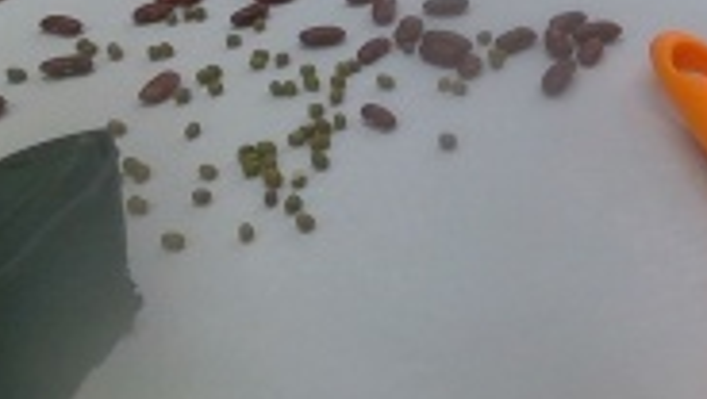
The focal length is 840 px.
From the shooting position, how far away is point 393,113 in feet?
0.810

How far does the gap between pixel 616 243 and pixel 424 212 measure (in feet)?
0.156

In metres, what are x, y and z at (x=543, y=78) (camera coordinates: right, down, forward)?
(0.060, -0.038, 0.256)

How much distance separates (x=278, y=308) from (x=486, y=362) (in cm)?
4.7

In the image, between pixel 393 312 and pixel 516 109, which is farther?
pixel 516 109

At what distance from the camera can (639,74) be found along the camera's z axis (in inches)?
10.00

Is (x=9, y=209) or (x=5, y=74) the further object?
(x=5, y=74)

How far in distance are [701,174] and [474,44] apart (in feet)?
0.299

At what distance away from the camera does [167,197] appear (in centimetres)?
22.3

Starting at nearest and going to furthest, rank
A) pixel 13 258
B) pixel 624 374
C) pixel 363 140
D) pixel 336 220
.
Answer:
pixel 13 258, pixel 624 374, pixel 336 220, pixel 363 140

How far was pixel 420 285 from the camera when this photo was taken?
0.193 metres

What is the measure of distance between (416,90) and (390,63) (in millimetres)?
19

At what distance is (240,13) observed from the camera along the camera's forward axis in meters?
0.295

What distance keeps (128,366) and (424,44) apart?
0.142 m

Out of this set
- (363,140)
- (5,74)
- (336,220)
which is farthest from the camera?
(5,74)

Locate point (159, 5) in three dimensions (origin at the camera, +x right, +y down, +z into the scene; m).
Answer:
(-0.070, -0.071, 0.304)

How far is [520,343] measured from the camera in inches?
7.00

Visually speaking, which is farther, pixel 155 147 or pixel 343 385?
pixel 155 147

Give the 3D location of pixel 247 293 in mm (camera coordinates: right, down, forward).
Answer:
(-23, 21, 195)

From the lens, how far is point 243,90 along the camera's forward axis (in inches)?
10.30

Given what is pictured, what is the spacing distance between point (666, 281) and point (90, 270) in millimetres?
141

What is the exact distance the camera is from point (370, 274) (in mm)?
197

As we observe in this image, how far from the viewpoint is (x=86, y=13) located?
309mm
